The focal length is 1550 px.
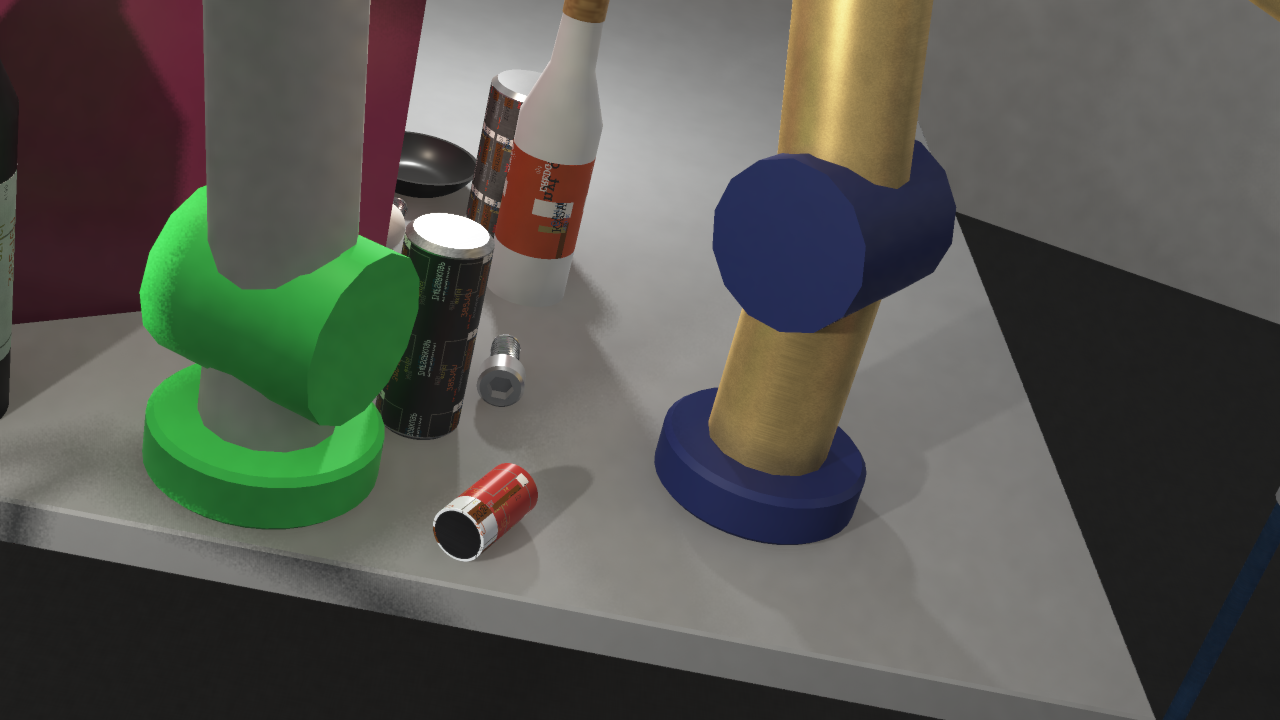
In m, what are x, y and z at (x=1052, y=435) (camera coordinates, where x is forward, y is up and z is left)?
(3.093, -0.151, -0.826)

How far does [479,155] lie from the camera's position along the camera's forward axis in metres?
1.203

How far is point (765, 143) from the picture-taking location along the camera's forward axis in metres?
1.546

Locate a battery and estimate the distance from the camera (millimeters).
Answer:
(485, 512), 853 millimeters

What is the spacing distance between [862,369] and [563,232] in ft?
0.825

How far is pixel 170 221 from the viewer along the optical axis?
2.671ft

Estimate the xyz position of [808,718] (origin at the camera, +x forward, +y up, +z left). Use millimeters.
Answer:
(2189, -508, -239)

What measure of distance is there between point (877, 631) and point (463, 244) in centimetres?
32.8

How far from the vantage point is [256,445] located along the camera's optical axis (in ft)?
2.770

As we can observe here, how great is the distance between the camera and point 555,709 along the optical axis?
208.7cm

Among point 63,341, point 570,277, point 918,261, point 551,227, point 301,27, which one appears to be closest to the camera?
point 301,27

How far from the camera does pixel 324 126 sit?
2.440ft

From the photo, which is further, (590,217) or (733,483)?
(590,217)

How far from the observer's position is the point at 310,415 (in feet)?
2.668

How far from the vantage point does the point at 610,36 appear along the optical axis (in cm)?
172.8

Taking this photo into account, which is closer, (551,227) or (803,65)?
(803,65)

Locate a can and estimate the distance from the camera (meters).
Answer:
(439,326), 0.910 meters

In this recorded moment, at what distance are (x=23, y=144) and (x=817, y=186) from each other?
18.21 inches

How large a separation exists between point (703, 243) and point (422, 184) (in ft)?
0.801
